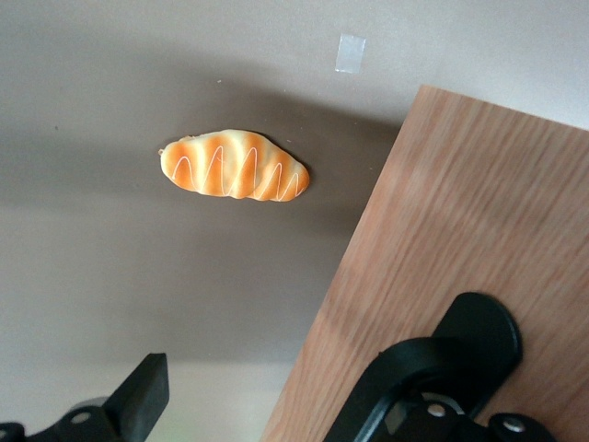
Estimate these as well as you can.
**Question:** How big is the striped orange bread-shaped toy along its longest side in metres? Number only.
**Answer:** 0.129

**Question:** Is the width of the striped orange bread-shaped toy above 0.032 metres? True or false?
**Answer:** true

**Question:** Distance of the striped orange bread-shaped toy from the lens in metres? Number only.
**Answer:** 0.302

